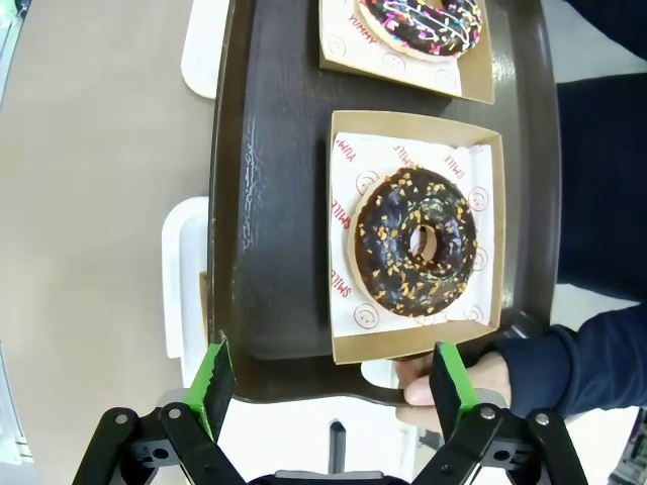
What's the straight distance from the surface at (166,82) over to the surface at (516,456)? The straight-line distance between the surface at (166,82) and the surface at (516,456) is 459 millimetres.
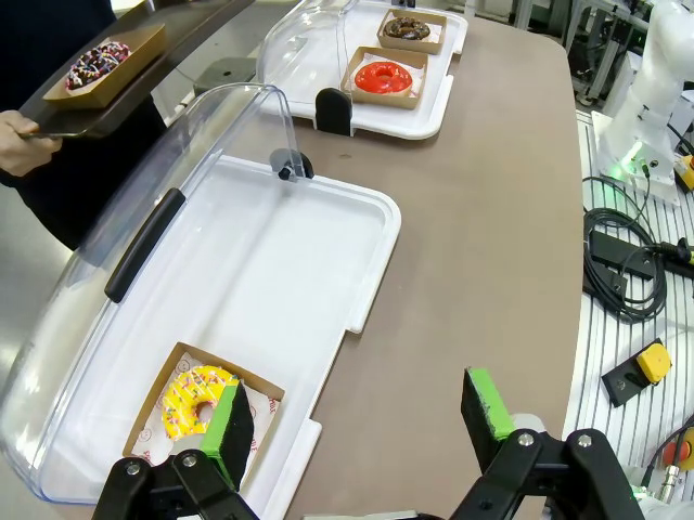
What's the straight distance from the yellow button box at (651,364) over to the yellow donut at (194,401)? The straight-line distance between the yellow button box at (651,364) and the yellow donut at (194,401) is 649 millimetres.
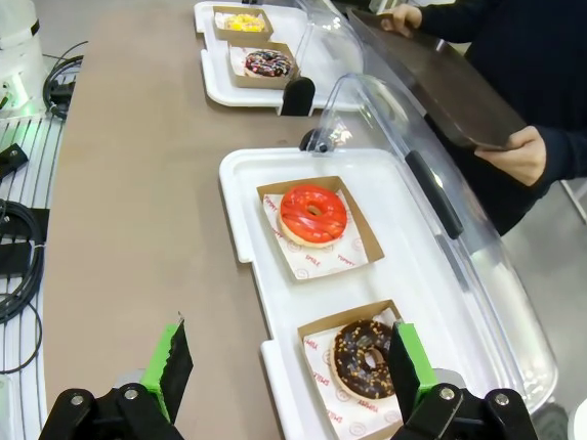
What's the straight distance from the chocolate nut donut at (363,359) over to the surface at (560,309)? The straight-line distance between the chocolate nut donut at (363,359) and the surface at (560,309) is 2064 millimetres.
